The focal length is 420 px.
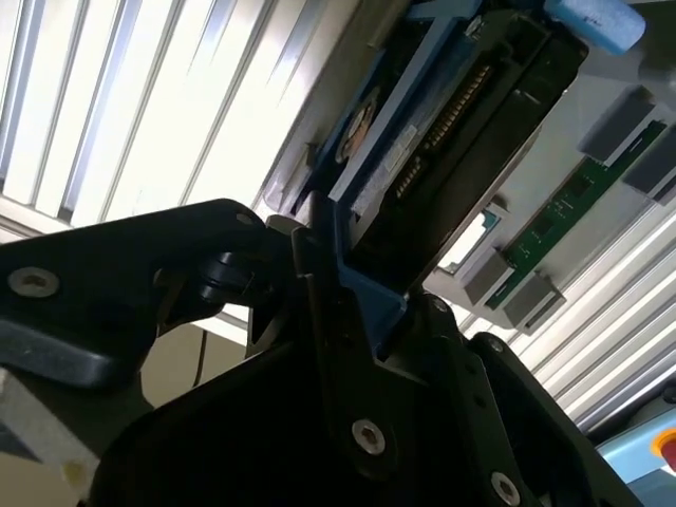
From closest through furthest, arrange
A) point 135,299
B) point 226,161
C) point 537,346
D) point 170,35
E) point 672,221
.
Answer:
point 135,299 < point 170,35 < point 226,161 < point 672,221 < point 537,346

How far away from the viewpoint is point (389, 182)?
120 mm

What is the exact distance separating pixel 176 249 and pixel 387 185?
61 millimetres

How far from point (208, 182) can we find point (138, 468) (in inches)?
8.51

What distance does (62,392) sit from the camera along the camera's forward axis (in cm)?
6.1

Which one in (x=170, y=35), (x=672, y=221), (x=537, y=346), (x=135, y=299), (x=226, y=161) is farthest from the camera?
(x=537, y=346)

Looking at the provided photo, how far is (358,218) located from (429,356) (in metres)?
0.052

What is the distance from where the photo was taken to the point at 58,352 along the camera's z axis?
0.199ft

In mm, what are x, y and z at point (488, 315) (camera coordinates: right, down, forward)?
(106, 44, 293)

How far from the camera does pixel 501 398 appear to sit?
0.335ft

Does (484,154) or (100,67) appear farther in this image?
(100,67)

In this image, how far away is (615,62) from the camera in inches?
8.53

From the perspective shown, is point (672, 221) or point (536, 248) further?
point (672, 221)

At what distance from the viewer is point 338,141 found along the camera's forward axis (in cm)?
20.0

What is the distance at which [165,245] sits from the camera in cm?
8.7

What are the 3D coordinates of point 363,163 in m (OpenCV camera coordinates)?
(0.009, -0.032, 0.148)

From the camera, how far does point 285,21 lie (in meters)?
0.210

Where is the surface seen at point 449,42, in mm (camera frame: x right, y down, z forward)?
(35, -65, 129)

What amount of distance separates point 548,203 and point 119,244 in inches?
9.60

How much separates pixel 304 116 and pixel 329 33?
4.4cm

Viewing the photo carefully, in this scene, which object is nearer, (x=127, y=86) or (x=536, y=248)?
(x=127, y=86)

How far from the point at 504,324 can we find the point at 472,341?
0.660 feet

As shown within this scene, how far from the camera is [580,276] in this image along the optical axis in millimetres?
292
